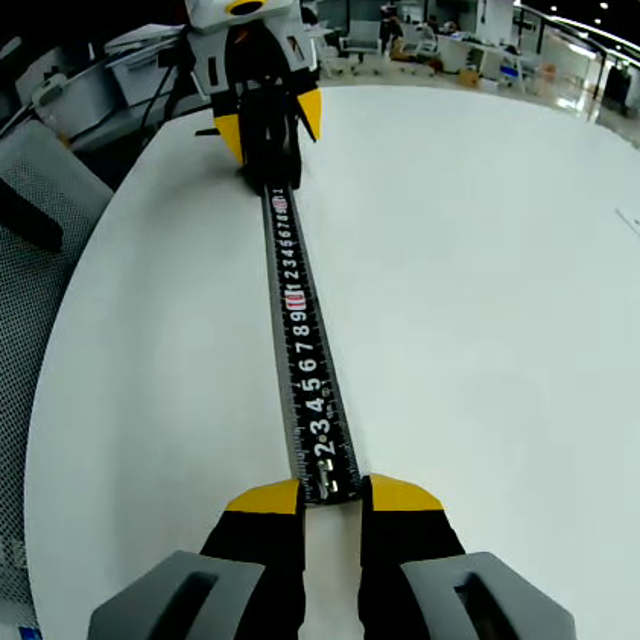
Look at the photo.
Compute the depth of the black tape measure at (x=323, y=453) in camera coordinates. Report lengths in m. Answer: 0.121 m
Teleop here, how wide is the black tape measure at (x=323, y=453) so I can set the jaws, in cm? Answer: 2.5 cm
